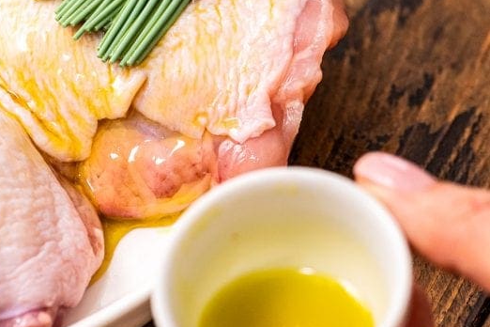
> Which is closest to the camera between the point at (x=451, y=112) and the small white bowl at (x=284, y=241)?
The small white bowl at (x=284, y=241)
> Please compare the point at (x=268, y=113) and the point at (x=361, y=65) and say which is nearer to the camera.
The point at (x=268, y=113)
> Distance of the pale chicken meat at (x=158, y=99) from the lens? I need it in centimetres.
Roughly 51.0 centimeters
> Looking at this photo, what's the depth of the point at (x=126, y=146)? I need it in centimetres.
Roughly 51.6 centimeters
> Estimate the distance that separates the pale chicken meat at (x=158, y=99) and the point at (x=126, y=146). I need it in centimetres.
Roughly 1.7 centimeters
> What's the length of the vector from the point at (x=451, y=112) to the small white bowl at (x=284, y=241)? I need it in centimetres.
Roughly 14.3 centimeters
